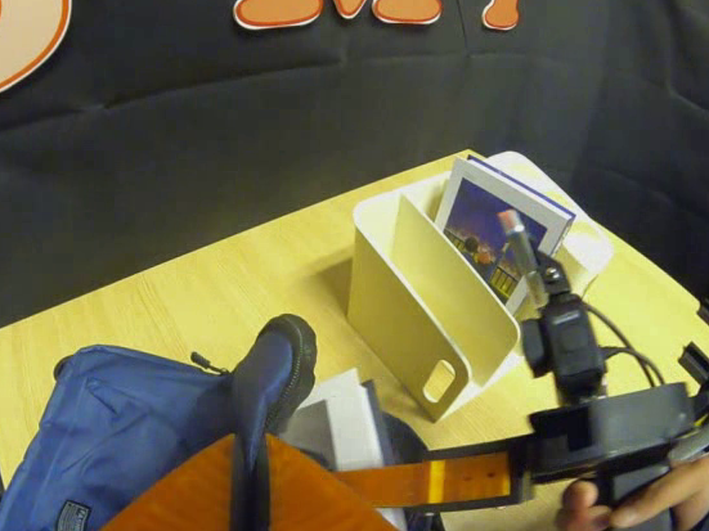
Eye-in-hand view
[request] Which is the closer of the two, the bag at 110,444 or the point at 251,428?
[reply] The point at 251,428 is nearer the lens.
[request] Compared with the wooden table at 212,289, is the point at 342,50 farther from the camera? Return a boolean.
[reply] false
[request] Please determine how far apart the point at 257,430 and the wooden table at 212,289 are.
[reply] Best guess: 479 millimeters.
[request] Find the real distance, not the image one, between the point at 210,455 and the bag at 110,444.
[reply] It comes to 257 millimeters.
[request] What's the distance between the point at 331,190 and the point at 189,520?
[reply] Estimated: 692 millimeters.
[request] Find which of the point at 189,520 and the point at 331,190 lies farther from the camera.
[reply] That would be the point at 331,190.
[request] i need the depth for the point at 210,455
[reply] It's 114 millimeters away.
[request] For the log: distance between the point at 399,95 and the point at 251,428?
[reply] 642 millimeters or so.
